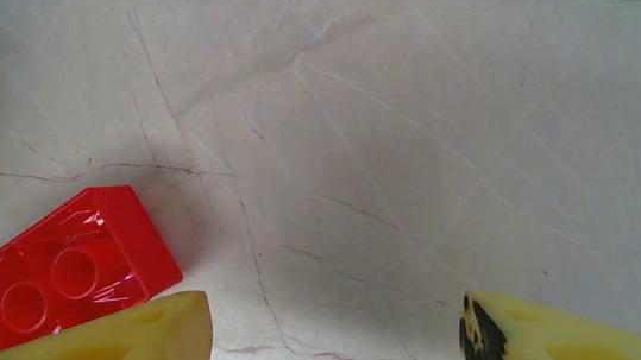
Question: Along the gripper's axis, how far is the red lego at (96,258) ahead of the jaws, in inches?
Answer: 0.8 inches

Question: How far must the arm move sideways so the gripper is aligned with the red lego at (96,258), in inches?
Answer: Left: 2.3 inches

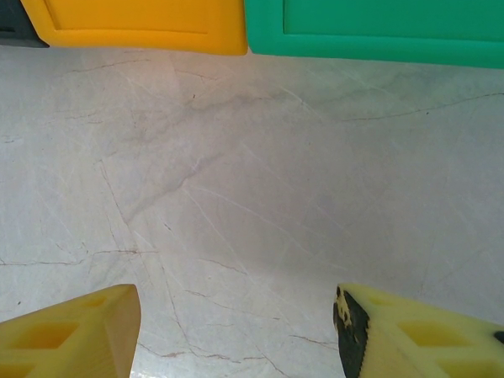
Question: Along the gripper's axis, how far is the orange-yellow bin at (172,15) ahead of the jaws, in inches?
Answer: 3.6 inches

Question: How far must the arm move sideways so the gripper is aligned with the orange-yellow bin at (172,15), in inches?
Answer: Left: 1.1 inches

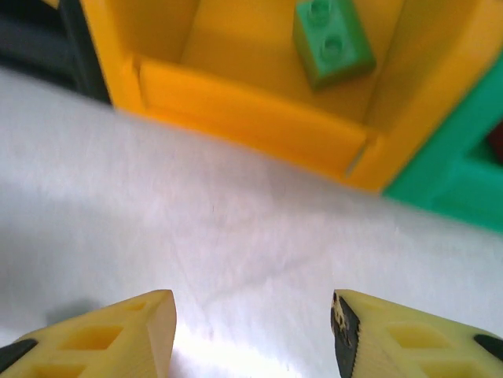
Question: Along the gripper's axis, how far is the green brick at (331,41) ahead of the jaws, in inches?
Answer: 2.8 inches

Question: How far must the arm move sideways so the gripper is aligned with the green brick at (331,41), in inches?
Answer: Right: 1.3 inches

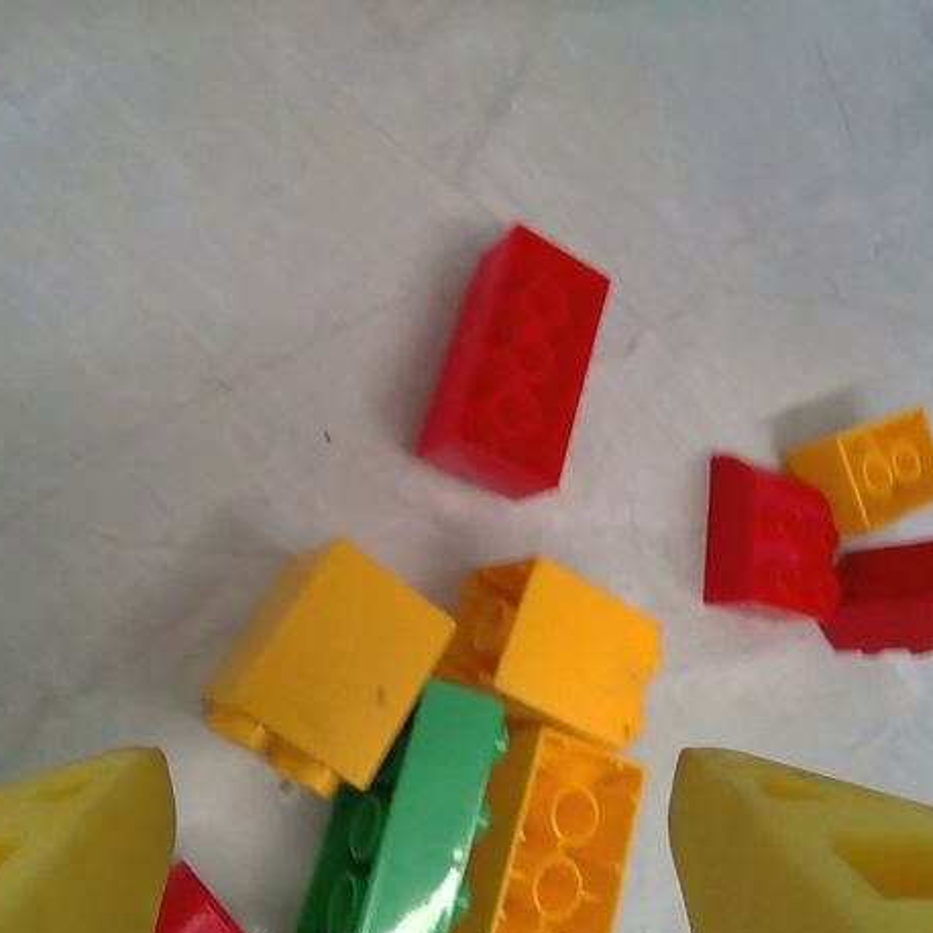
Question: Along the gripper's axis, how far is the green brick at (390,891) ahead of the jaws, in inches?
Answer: 1.4 inches

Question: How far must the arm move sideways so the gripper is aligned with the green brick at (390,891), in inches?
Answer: Left: 0.2 inches

